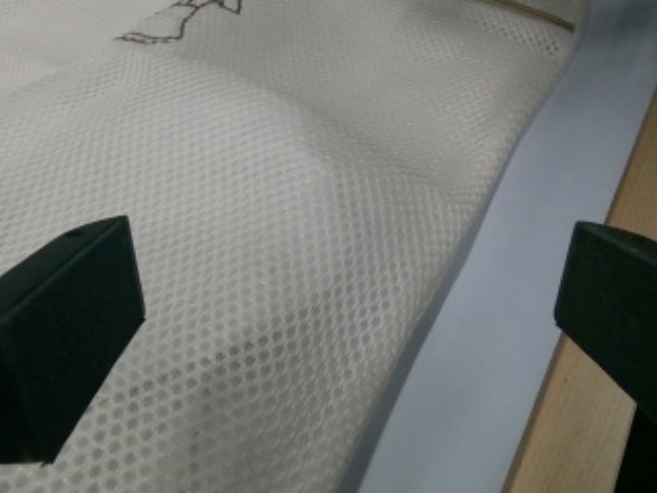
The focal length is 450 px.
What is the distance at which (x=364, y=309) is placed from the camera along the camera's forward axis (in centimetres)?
14.5

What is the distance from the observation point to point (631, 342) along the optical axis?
0.079 metres

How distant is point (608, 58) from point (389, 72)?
120 millimetres

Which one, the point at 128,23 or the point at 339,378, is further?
the point at 128,23

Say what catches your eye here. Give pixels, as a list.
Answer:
- mesh [274, 175]

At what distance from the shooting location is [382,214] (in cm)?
16.0

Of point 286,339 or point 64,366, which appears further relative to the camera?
point 286,339

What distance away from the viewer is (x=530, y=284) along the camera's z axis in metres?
0.168

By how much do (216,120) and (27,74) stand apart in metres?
0.139

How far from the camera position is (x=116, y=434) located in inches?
4.89

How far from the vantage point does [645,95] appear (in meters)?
0.225

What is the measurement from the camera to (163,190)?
165 mm

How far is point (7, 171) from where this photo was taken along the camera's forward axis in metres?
0.171

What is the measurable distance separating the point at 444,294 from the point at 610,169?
10.4 cm

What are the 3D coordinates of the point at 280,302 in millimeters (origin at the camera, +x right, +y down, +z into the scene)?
(-16, 18, 143)

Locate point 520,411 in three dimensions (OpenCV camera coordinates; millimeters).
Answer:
(62, 53, 144)

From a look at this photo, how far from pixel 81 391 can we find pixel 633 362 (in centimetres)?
9.5

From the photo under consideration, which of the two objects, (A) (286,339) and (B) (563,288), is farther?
(A) (286,339)
